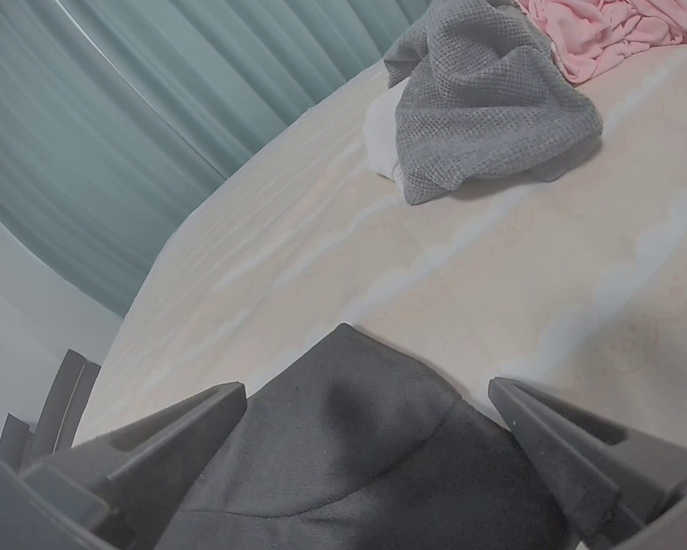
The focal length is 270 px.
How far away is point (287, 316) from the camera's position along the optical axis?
19.3cm

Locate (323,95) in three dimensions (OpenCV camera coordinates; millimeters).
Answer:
(-104, -828, 1084)

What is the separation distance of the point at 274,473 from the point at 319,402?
0.142 ft

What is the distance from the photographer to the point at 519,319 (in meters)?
0.096

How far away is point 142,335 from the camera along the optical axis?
0.460 meters

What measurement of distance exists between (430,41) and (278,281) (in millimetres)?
212

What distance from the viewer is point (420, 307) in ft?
0.425

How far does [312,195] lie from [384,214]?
0.430ft

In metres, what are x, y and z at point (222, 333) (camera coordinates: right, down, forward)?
(-0.114, 0.056, 0.242)

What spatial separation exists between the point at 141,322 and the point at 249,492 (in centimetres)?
58.7

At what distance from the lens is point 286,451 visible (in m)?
0.116

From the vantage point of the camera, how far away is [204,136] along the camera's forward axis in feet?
3.736

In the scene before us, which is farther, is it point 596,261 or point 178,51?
point 178,51

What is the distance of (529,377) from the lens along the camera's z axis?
0.082 meters

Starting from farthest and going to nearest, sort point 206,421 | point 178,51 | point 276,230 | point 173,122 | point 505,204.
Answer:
point 173,122, point 178,51, point 276,230, point 505,204, point 206,421

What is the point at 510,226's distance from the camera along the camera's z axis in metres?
0.121

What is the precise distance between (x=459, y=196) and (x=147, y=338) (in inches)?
20.59

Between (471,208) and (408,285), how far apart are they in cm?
5.9

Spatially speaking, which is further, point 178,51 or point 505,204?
point 178,51

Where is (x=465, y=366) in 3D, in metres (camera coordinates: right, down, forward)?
(0.049, 0.038, 0.100)

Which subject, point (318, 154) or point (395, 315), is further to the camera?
point (318, 154)

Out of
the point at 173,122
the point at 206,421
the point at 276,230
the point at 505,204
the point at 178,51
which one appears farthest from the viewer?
the point at 173,122

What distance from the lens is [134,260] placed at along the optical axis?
1.609 metres
